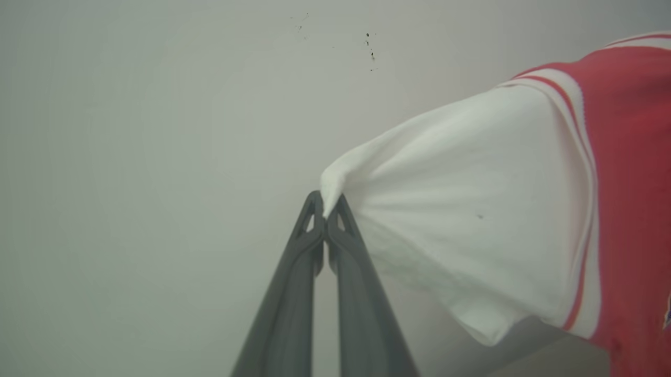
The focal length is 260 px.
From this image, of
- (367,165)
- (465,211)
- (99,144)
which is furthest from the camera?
(99,144)

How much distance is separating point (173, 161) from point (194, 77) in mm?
124

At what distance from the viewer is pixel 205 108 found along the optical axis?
0.364 m

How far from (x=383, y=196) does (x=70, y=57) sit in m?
0.470

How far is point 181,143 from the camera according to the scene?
1.185 feet

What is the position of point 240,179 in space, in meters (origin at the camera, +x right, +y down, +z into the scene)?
(-0.143, -0.001, 0.389)

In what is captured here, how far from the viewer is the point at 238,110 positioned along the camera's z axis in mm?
375

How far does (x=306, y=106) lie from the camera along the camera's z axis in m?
0.411

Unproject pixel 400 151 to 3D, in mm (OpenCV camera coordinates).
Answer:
(33, -15, 132)

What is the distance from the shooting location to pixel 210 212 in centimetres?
38.8

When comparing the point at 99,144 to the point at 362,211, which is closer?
the point at 362,211

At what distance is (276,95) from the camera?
1.273ft

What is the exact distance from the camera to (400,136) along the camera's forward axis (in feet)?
0.435

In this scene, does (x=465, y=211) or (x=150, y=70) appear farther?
(x=150, y=70)

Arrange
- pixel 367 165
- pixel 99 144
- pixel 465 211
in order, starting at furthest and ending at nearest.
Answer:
pixel 99 144, pixel 465 211, pixel 367 165

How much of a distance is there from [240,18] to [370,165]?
0.359 meters

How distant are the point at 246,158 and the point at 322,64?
0.196 meters

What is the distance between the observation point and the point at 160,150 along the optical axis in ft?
1.176

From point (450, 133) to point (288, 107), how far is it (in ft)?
1.002

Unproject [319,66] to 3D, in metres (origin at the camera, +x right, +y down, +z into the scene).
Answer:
(-0.025, -0.185, 0.416)

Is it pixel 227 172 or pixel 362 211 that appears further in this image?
pixel 227 172

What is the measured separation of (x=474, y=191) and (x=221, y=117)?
345 millimetres

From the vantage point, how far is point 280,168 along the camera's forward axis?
414 mm
